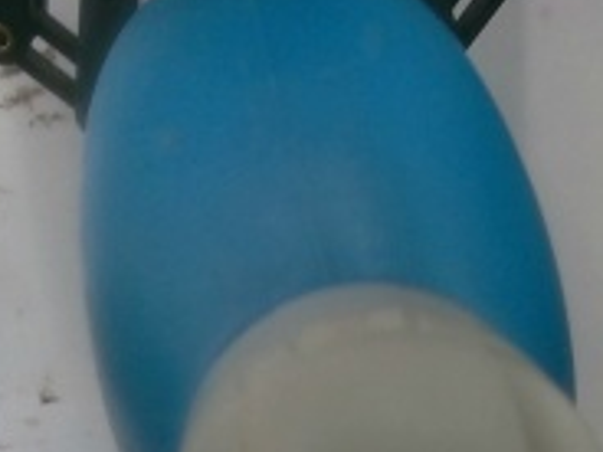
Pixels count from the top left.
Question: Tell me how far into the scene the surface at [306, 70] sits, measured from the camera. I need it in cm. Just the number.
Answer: 6.5

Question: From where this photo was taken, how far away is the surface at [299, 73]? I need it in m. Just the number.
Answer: 0.065

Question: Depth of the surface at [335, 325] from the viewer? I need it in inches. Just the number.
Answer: 2.0

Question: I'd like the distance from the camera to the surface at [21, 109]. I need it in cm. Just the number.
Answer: 26.9

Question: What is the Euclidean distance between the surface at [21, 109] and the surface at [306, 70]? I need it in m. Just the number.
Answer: 0.232

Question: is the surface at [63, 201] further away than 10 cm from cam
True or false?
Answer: True

